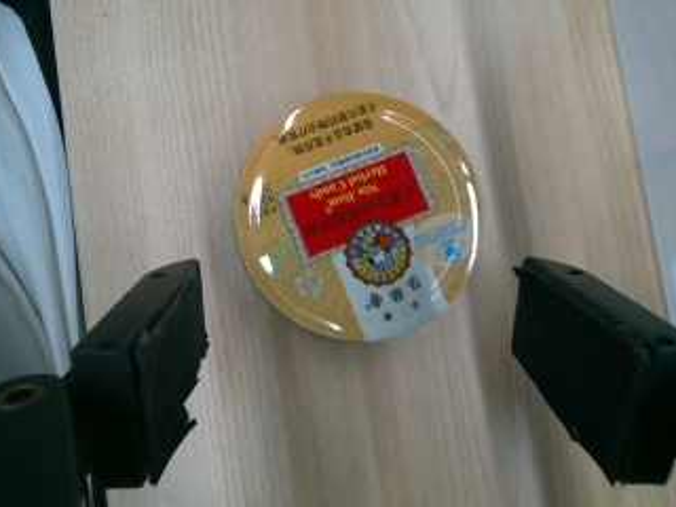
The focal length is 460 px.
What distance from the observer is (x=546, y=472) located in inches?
5.86

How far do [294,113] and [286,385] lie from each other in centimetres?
8.2

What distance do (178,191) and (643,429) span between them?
130 mm

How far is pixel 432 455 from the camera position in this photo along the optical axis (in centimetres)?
14.6

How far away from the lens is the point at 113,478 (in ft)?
0.22

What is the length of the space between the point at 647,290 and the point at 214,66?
0.16m

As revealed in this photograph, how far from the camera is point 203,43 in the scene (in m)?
0.15

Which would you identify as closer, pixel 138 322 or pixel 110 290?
pixel 138 322

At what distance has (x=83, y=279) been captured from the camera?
140mm

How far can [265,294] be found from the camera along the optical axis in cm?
12.2

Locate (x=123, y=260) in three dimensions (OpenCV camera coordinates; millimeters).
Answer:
(-67, 2, 141)

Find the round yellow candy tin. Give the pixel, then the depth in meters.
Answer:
[355,212], 0.124 meters

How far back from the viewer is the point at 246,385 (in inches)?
5.58

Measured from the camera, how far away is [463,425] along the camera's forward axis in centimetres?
14.7

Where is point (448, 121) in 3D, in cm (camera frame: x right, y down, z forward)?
(3.7, -4.4, 15.5)

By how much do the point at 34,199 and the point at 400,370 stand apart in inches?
5.41

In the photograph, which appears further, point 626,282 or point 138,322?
point 626,282
